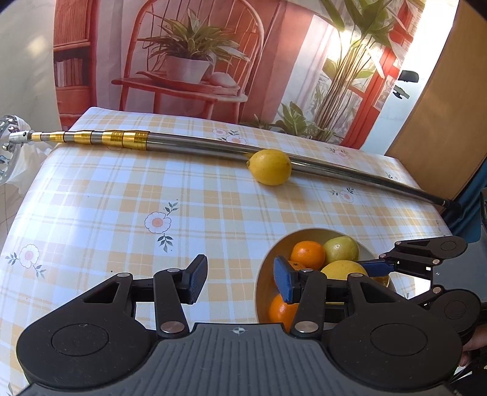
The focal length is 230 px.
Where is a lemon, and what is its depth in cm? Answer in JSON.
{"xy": [269, 165], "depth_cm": 31.2}
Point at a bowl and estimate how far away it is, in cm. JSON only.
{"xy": [266, 289], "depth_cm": 20.7}
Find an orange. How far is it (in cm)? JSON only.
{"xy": [308, 253], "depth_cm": 23.5}
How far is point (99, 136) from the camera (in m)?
0.303
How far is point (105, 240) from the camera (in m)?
0.218
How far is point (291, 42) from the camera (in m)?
0.550
